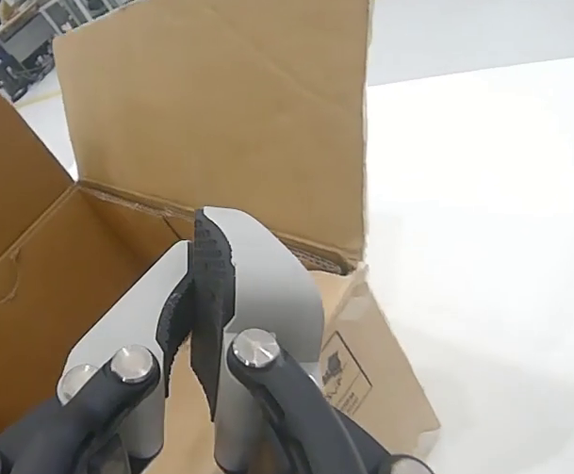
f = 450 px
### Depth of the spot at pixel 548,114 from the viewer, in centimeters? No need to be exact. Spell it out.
forty-two centimetres

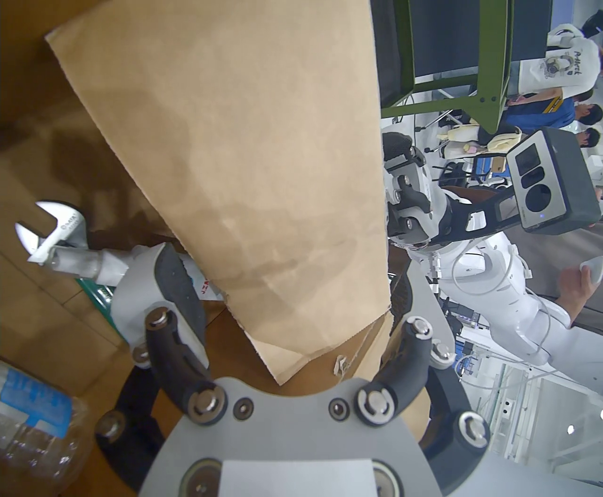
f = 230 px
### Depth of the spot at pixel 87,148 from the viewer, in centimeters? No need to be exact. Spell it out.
fifteen centimetres

